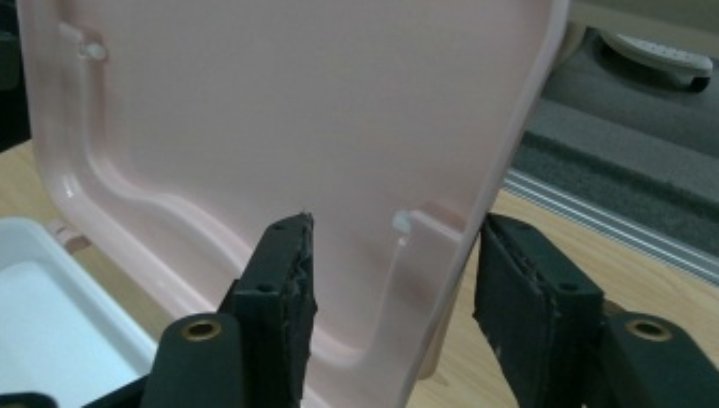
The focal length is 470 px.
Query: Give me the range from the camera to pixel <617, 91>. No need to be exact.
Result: 160cm.
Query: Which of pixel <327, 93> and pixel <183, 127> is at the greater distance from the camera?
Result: Pixel <183, 127>.
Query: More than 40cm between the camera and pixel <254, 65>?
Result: No.
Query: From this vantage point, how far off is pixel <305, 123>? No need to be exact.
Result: 16cm.
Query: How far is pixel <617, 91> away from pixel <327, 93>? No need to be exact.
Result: 173cm.
